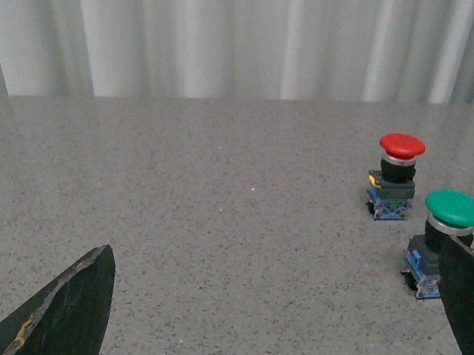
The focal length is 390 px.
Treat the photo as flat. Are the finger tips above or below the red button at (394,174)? below
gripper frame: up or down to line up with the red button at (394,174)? down
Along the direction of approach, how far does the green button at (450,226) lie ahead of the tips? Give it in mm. 129 millimetres
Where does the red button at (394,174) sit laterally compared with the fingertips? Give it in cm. 13.6 centimetres to the right
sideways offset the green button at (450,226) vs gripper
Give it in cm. 13.6 centimetres to the right
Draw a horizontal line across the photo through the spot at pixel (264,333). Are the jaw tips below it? no
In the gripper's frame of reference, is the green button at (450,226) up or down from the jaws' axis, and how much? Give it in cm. 9.2 centimetres down
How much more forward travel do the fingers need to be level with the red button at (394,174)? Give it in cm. 22.6 centimetres
